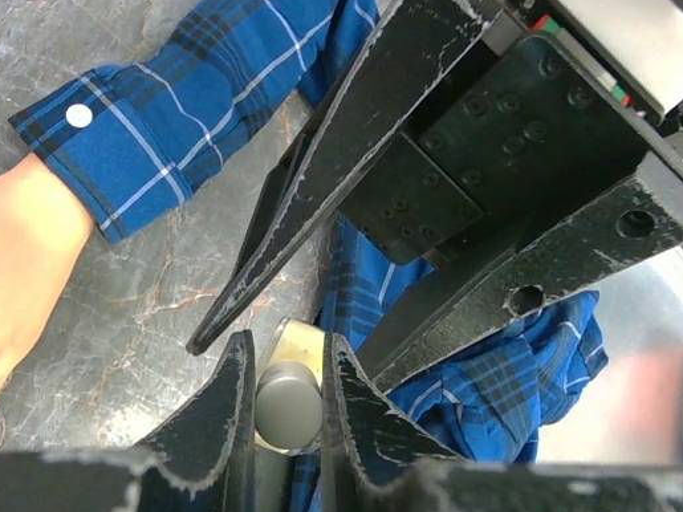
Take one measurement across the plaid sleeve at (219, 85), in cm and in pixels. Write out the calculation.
Real size ≈ 8.3 cm
Endpoints: (179, 24), (253, 136)
Size in pixels = sqrt((253 - 179)^2 + (136 - 24)^2) = 134 px
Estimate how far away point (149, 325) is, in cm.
33.9
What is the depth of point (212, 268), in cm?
37.3
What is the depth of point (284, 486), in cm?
36.1
